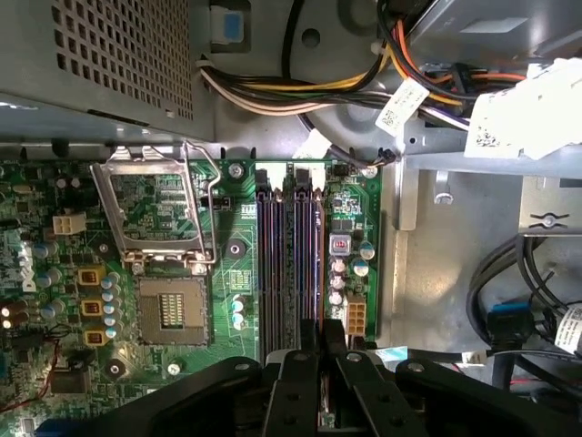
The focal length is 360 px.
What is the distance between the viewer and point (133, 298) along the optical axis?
0.681 ft

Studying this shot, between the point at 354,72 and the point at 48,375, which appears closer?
the point at 354,72

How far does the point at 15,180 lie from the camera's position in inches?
7.79

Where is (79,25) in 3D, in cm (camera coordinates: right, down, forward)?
(-4.6, -4.3, 7.7)

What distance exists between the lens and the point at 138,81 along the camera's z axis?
106 mm

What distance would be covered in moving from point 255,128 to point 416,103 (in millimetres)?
86

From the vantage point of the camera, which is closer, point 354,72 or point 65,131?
point 65,131

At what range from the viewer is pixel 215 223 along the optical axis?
200 millimetres

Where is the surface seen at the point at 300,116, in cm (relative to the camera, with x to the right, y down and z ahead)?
(0.5, -5.7, 19.3)

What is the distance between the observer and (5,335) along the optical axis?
0.213m

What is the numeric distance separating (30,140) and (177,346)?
14.0cm

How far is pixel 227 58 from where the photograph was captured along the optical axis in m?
0.194

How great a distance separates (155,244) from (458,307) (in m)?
0.185

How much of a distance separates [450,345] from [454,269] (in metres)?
0.050

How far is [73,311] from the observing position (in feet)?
0.688

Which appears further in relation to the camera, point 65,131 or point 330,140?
point 330,140

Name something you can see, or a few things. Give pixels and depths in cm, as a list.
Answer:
- green main board (55,301): 20.8 cm
- ram (320,273): 19.5 cm
- empty processor socket (173,314): 20.9 cm

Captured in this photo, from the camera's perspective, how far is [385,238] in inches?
8.24
